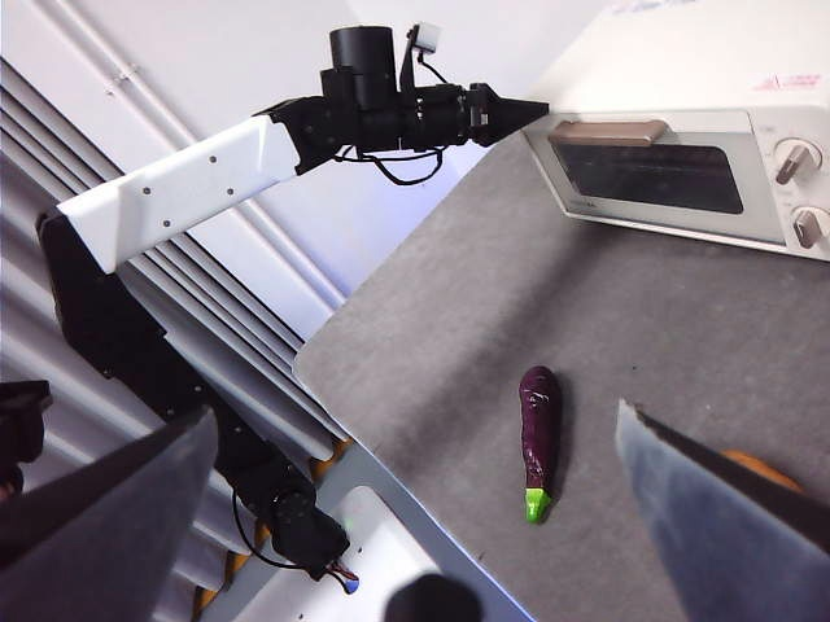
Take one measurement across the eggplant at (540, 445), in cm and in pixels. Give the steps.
Actual size ≈ 16.3 cm
Opposite edges: (540, 366), (540, 521)
Size in pixels = 521 - 366 = 155 px
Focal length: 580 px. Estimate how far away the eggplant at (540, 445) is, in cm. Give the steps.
Distance = focal length · actual size / size in pixels = 580 · 16.3 / 155 = 61.0 cm
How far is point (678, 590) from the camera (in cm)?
8.0
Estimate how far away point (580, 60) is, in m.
0.682
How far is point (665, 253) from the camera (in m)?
0.692
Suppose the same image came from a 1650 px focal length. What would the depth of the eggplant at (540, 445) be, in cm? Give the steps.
Distance = focal length · actual size / size in pixels = 1650 · 16.3 / 155 = 173.5 cm
